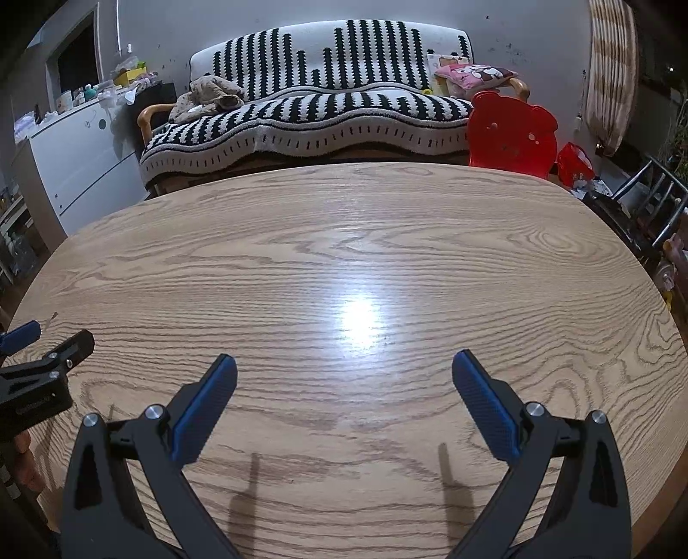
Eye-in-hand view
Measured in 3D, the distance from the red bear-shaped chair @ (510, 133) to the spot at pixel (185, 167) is 121.1 centimeters.
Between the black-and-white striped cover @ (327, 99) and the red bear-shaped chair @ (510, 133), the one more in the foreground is the red bear-shaped chair.
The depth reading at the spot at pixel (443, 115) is 74.0 centimeters.
